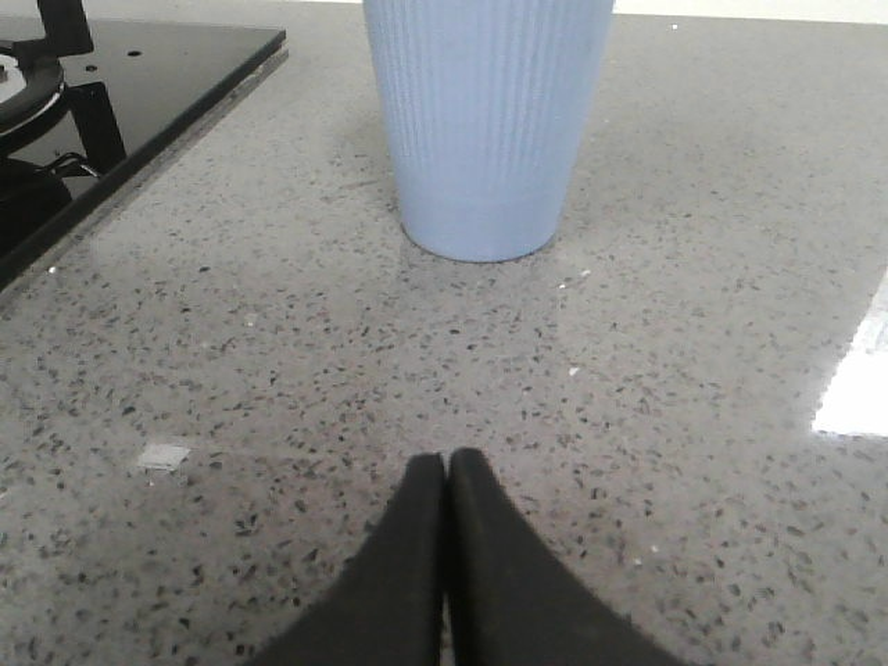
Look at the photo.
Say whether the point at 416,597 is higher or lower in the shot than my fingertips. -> lower
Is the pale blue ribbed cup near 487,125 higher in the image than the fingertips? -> yes
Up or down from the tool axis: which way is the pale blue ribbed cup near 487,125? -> up
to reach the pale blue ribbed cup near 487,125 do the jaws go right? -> yes
